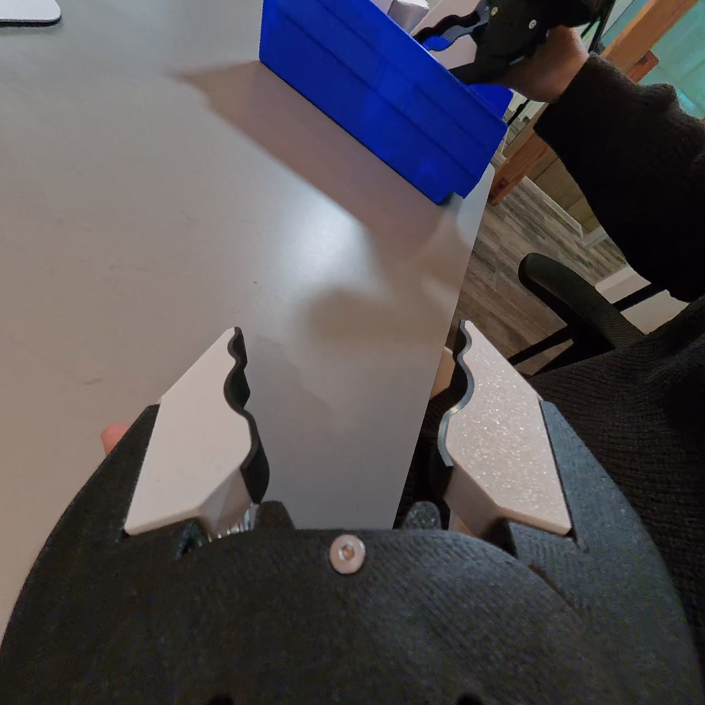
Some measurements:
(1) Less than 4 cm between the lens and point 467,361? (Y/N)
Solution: N
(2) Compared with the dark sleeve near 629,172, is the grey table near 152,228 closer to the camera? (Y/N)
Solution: Y
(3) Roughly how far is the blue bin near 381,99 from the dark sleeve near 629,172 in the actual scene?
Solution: 29.2 cm
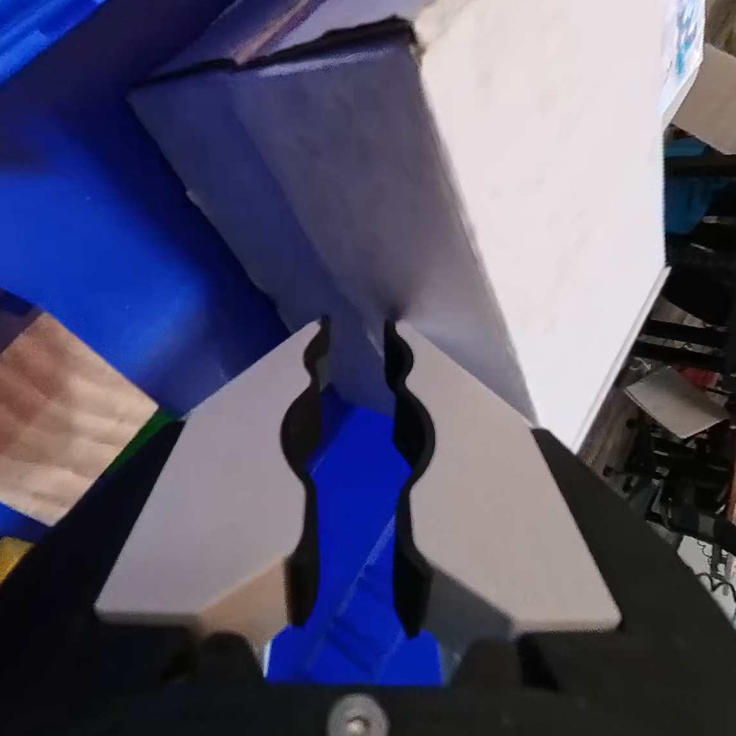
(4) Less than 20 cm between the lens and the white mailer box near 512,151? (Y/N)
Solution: Y
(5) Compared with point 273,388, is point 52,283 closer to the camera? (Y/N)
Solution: N
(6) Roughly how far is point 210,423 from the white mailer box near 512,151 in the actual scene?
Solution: 8.3 cm
